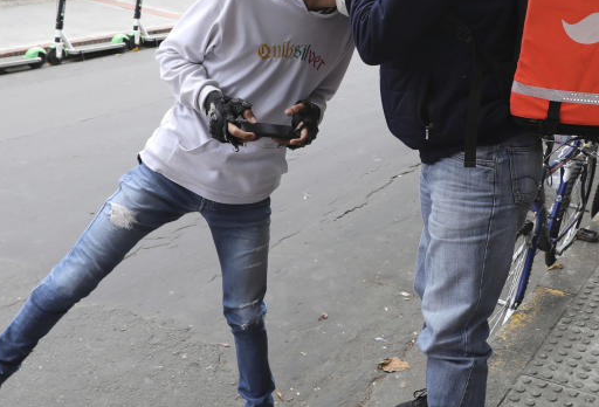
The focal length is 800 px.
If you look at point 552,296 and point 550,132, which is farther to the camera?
point 552,296

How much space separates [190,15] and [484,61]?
3.31 ft

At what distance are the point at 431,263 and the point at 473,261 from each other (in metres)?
0.14

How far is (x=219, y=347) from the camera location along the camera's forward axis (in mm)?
3777

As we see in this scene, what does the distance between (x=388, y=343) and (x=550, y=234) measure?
108cm

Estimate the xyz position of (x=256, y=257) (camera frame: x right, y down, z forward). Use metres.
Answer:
(-0.14, 0.18, 2.76)

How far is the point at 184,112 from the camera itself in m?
2.66

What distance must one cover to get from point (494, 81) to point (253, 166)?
0.85 meters

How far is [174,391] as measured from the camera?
3.44m

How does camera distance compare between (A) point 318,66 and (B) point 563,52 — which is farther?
(A) point 318,66

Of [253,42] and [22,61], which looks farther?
[22,61]

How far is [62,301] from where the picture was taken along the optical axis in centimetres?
276

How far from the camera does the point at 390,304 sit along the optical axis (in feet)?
14.0

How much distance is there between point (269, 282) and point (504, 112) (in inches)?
95.6

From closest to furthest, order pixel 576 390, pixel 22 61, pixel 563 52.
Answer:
pixel 563 52, pixel 576 390, pixel 22 61

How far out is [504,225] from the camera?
7.52 ft

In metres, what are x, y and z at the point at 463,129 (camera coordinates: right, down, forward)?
(0.45, -0.21, 2.19)

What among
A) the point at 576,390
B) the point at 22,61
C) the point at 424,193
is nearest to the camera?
the point at 424,193

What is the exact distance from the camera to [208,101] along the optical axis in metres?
2.46

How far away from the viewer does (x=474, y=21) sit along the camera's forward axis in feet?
6.98

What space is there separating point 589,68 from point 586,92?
7 cm

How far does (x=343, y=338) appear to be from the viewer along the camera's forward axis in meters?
3.93

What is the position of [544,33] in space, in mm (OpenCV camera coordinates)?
(648, -450, 2079)
